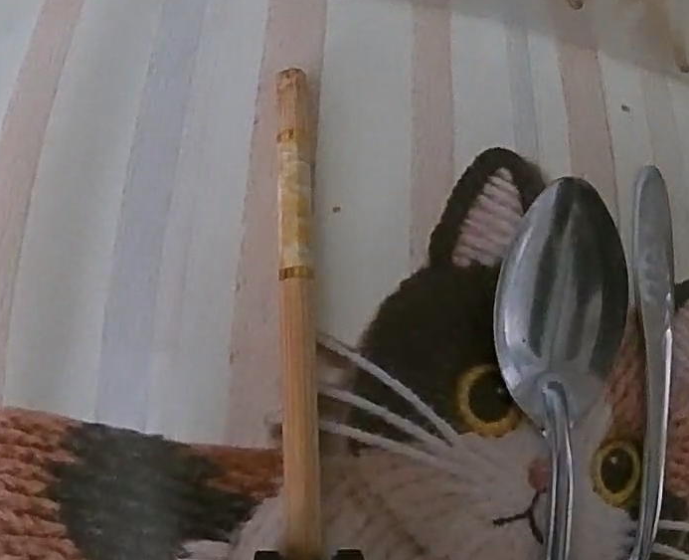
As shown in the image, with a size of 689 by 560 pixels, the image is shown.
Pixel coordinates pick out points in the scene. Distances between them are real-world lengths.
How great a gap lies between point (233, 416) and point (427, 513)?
0.154 ft

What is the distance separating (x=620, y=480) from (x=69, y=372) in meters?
0.13

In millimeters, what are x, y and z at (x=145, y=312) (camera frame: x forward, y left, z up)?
(126, 43, -6)

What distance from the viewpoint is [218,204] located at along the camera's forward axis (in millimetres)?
136

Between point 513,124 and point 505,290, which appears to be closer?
point 505,290

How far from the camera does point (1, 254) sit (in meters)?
0.12

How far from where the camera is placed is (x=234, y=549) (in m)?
0.12

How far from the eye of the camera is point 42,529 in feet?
0.36

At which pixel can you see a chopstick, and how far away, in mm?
[299,331], 126 mm

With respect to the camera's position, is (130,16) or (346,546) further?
(130,16)

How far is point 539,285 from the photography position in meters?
0.13

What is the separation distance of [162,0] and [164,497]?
0.13 meters

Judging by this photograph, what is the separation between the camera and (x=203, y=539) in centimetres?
11.5

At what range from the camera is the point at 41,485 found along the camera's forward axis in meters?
0.11

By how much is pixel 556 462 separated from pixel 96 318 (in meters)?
0.11

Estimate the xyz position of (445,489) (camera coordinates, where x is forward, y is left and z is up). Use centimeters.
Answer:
(12.6, -2.3, -4.5)

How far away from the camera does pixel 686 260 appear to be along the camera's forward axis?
15.4cm
